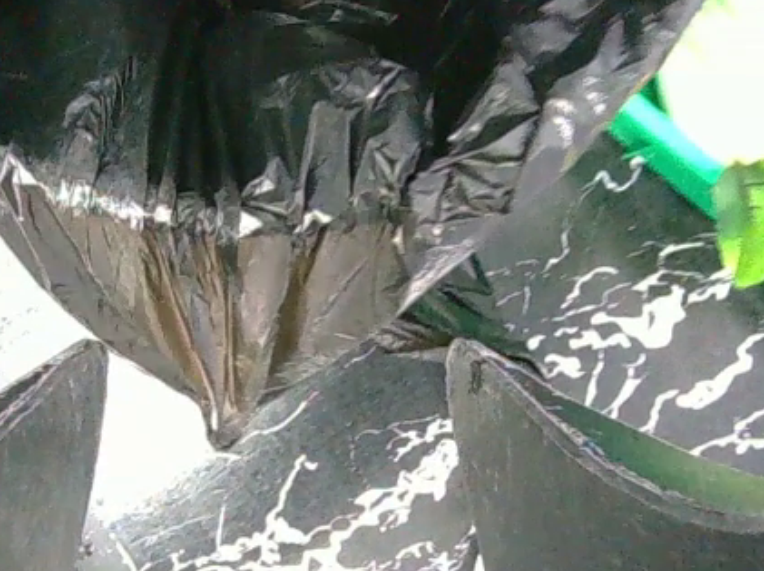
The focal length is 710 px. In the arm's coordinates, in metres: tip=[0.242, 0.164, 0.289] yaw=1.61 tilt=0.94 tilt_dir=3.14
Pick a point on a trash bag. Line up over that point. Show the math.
Trash bag: at (242, 154)
Going straight down, the gripper lands at: (275, 352)
Offset right in the picture ~ -0.008 m
Offset up in the picture ~ 0.046 m
Picture right, in the arm's axes = (cos(yaw), sin(yaw)) = (cos(1.61), sin(1.61)) = (-0.039, 0.999)
Picture up, in the arm's axes = (-sin(yaw), cos(yaw)) = (-0.999, -0.039)
Move = offset right * picture right + offset up * picture up = -0.008 * (-0.039, 0.999) + 0.046 * (-0.999, -0.039) = (-0.046, -0.010) m
New position = tip + move = (0.242, 0.164) + (-0.046, -0.010) = (0.196, 0.154) m
Length of the move = sqrt((-0.046)**2 + (-0.010)**2) = 0.047 m
Lined up already (within 0.02 m)? 0.047 >= 0.02, so no
